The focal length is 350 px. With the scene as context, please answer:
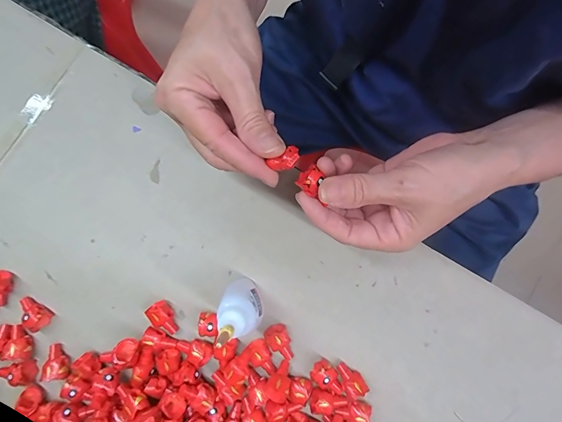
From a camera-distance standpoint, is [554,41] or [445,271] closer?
[554,41]

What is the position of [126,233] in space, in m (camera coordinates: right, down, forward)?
(-0.121, 0.018, 0.279)

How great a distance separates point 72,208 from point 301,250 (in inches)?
7.29

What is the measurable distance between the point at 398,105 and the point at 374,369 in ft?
0.827

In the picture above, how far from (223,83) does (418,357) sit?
23.2 cm

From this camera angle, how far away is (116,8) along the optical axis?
64.3cm

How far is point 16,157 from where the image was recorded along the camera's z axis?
291 millimetres

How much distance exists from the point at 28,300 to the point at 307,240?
0.708ft

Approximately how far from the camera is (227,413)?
251mm

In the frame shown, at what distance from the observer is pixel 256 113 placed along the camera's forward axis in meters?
0.205

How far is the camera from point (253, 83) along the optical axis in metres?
0.202

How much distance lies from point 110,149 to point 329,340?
9.07 inches

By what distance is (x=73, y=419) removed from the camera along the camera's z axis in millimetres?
253

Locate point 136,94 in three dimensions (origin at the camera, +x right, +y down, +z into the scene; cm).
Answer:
(-11.7, -9.5, 29.0)

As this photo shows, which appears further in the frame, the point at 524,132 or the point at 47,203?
the point at 47,203

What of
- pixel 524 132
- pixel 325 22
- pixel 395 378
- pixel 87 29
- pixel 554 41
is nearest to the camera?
pixel 554 41

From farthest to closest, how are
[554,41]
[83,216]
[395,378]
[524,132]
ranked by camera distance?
[83,216] → [395,378] → [524,132] → [554,41]

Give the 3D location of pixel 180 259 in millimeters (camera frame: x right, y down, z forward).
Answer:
(-77, 38, 273)

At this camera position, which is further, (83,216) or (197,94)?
(83,216)

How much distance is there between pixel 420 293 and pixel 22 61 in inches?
25.39

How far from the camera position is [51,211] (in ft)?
0.937

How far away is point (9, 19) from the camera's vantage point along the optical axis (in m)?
0.499

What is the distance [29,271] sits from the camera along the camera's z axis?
27.6cm
